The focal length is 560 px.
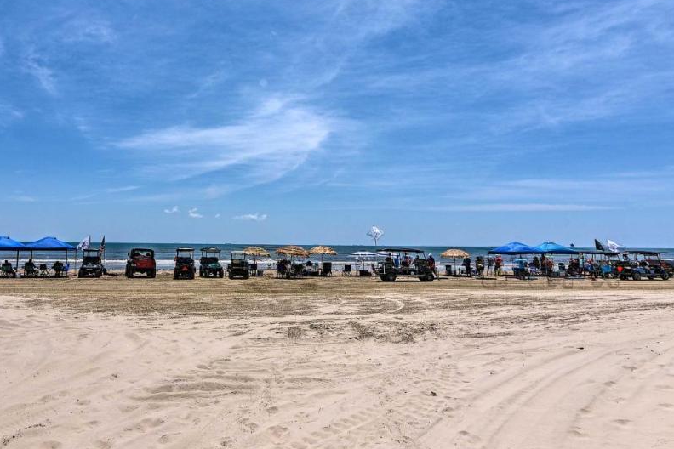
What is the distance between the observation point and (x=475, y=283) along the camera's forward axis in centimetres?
3151

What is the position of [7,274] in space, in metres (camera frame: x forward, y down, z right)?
(31.27, 3.09, -19.69)

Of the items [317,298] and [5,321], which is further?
[317,298]

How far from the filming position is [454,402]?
6.78 metres

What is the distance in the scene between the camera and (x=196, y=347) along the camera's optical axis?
9182 mm

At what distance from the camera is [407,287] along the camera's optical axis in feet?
89.2

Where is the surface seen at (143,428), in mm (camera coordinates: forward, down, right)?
(5421, 1990, -1902)

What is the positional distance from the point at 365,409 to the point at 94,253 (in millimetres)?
35750

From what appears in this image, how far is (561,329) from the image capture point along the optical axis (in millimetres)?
12681

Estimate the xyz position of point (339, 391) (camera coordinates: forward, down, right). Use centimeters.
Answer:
(699, 200, -1)

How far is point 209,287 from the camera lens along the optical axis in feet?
80.1

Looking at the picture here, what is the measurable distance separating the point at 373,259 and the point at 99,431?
224 feet

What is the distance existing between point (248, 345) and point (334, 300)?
9539 mm

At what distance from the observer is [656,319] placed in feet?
48.4

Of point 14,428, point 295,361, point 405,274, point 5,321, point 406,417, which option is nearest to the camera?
point 14,428

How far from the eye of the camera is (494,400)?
687 cm

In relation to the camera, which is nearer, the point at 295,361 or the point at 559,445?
the point at 559,445

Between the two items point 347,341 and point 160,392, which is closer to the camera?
point 160,392

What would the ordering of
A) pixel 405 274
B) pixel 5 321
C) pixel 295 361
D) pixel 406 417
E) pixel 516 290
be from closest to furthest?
pixel 406 417 < pixel 295 361 < pixel 5 321 < pixel 516 290 < pixel 405 274

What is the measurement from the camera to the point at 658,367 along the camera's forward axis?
28.9 feet

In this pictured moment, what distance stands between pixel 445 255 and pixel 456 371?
33052 millimetres

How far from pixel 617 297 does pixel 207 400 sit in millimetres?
19743

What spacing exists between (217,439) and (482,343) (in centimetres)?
647
